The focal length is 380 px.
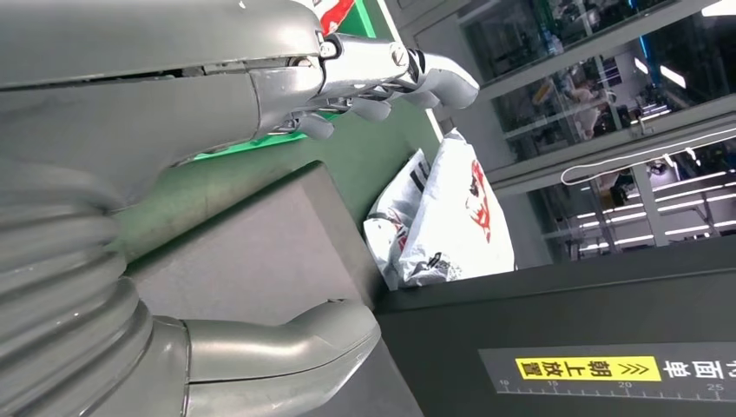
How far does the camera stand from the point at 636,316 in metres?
0.239

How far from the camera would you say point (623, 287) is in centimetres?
23.5

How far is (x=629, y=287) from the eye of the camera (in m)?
0.234

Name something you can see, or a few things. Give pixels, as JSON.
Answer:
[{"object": "parcel", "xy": [451, 217]}]
